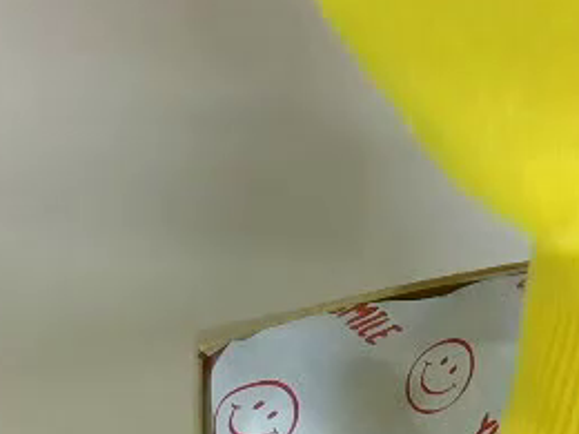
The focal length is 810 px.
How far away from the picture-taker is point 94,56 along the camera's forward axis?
0.939ft

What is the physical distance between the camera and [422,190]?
0.307 m

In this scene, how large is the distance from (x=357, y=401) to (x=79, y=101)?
180mm

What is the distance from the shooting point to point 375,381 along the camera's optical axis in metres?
0.153

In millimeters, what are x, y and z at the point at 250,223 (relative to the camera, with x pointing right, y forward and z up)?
(-14, 299, -2)

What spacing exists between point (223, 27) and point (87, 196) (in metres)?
0.080

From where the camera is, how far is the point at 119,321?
11.60 inches

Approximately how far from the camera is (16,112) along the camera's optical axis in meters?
0.284

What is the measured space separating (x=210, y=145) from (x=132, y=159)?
0.095ft

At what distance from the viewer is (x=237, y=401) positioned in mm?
140

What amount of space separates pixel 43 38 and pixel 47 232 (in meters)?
0.072

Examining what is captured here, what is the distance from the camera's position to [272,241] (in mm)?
301

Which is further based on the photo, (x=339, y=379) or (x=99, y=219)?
(x=99, y=219)

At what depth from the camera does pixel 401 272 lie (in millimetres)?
309

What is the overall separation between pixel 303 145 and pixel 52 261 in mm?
103

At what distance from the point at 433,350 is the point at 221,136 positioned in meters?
0.157

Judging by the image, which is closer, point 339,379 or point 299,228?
point 339,379

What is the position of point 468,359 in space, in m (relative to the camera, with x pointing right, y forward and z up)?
(0.037, 0.162, -0.029)

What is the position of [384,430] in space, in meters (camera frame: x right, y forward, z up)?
(0.019, 0.155, -0.042)

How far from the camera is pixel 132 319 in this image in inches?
11.64
